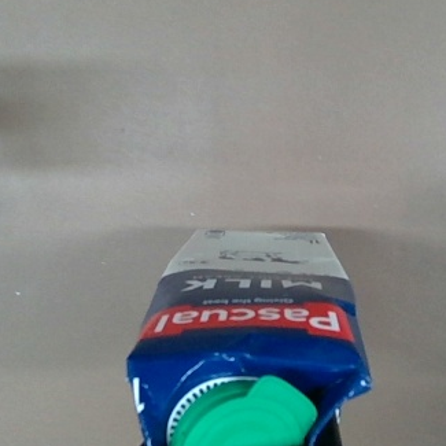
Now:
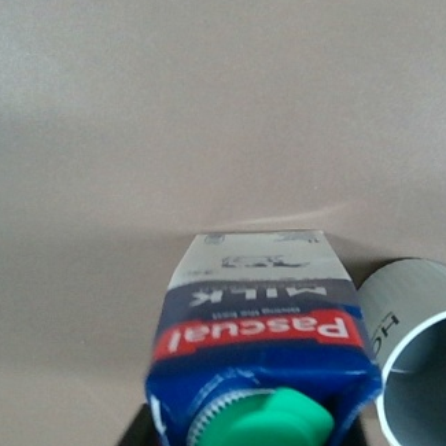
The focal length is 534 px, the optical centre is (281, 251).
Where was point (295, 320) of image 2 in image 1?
moved
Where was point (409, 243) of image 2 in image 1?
out of view
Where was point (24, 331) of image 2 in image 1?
out of view
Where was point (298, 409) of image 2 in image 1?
moved
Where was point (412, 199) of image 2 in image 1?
out of view
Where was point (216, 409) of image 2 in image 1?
moved
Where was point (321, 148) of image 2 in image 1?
out of view
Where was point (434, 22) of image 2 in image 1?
out of view
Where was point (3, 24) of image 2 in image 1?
[439, 143]
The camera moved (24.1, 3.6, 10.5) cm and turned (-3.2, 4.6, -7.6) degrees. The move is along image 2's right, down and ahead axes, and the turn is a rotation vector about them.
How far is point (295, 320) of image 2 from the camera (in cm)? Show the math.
In image 1: it moved, so can't triangulate
Estimated depth ≈ 15.5 cm
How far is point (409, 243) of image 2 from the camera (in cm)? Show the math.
In image 1: out of view, so can't triangulate
Estimated depth ≈ 31.5 cm
